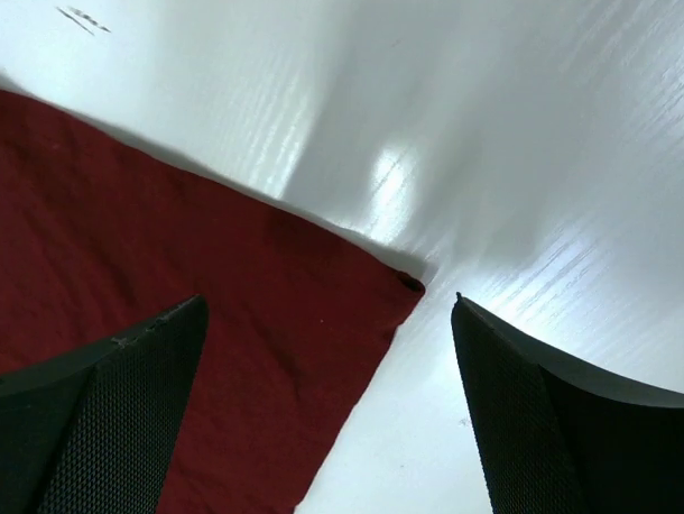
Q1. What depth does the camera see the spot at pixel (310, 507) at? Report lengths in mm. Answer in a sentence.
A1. In this image, the depth of the spot at pixel (310, 507) is roughly 258mm.

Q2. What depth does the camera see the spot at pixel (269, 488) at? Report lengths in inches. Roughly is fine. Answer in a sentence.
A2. The camera sees the spot at pixel (269, 488) at a depth of 10in.

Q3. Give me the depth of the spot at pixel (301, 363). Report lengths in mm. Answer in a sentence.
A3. The camera is separated from the spot at pixel (301, 363) by 208mm.

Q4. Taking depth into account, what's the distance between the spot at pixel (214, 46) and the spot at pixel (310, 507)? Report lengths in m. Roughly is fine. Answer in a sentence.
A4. The vector from the spot at pixel (214, 46) to the spot at pixel (310, 507) has a length of 0.25m.

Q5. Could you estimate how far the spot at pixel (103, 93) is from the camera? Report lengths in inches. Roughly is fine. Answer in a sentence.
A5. The depth of the spot at pixel (103, 93) is 7in.

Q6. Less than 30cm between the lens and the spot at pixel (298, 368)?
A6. yes

